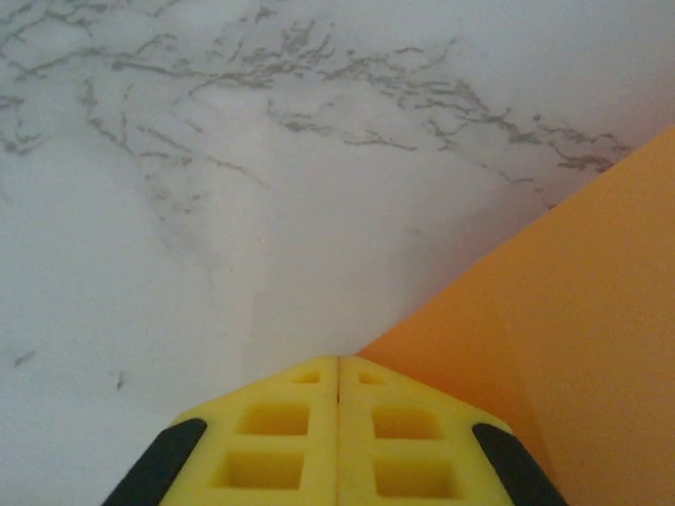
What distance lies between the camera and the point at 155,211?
9.2cm

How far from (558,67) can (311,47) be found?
5.1 cm

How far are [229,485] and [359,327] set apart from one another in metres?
0.04

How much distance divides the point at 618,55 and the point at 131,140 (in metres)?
0.10

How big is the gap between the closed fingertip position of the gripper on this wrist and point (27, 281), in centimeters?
7.7

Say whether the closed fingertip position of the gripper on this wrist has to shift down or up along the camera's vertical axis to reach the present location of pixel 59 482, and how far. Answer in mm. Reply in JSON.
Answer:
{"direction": "down", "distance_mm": 28}

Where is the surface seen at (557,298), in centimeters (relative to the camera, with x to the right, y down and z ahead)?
(4.2, 0.9, 7.7)

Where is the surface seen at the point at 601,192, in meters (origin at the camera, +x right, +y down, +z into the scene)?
(0.049, -0.011, 0.076)

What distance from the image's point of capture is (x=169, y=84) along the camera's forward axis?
8.9 cm

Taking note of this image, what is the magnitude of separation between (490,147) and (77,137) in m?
0.09

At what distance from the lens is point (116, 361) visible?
0.10 metres

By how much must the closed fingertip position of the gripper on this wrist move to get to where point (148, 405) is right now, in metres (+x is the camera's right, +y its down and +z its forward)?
(-0.046, 0.007, 0.003)

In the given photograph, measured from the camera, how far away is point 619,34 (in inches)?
3.22

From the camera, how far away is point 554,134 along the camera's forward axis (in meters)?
0.09

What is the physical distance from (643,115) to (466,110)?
36 millimetres

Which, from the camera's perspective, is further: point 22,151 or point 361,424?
point 22,151

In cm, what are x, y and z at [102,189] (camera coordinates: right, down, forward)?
(-5.3, -1.4, 9.2)

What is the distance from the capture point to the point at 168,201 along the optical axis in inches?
3.62

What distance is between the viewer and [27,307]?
9.7 centimetres

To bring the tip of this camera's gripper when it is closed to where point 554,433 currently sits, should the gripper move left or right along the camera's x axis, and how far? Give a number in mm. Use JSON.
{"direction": "right", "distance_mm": 39}

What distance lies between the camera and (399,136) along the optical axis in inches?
3.42

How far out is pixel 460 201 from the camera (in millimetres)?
88

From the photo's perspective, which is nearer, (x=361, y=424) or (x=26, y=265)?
(x=361, y=424)

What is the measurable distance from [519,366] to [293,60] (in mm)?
77

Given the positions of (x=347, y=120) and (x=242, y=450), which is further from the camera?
(x=347, y=120)
